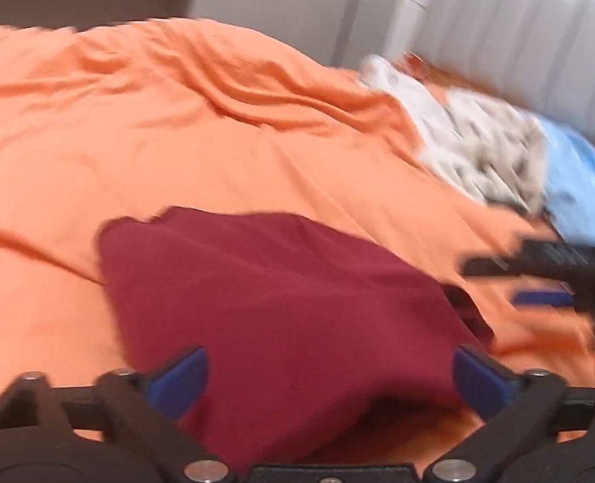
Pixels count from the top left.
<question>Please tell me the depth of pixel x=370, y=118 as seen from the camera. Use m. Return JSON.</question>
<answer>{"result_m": 0.821}</answer>
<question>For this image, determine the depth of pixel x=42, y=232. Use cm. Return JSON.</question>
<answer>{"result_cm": 32.5}</answer>
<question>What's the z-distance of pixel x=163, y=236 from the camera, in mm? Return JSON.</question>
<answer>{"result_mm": 303}</answer>
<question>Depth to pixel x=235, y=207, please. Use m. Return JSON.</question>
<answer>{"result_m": 0.460}</answer>
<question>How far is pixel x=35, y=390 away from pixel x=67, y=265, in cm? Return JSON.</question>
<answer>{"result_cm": 25.3}</answer>
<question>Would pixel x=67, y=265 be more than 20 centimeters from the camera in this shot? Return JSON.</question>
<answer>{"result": true}</answer>
